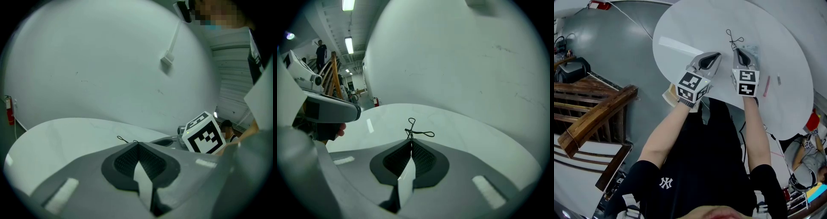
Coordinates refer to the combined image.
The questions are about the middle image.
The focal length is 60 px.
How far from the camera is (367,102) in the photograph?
8.930 ft

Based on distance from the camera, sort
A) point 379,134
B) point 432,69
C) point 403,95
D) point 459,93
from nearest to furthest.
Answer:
point 379,134, point 459,93, point 432,69, point 403,95

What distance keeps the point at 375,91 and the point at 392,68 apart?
127.6 cm

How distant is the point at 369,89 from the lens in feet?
7.822

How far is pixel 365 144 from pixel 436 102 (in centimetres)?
38.2

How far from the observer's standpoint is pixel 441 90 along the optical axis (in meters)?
0.314

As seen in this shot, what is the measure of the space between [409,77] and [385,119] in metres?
0.364

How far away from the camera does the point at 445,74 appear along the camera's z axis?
0.268 meters

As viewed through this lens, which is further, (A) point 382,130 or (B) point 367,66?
(B) point 367,66

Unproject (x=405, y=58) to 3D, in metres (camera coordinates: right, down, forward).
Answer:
(-0.051, -0.382, 0.430)

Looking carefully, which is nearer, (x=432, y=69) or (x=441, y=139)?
(x=441, y=139)

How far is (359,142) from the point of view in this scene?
0.163 meters

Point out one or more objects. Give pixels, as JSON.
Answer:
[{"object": "long lit ceiling lamp", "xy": [348, 44]}]

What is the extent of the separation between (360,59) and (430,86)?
14.991ft

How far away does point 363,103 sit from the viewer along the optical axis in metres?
2.603

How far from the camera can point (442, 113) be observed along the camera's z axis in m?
0.297

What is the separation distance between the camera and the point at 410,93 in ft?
1.721

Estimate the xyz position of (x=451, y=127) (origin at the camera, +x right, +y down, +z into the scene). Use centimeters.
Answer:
(14.5, 7.1, 21.0)
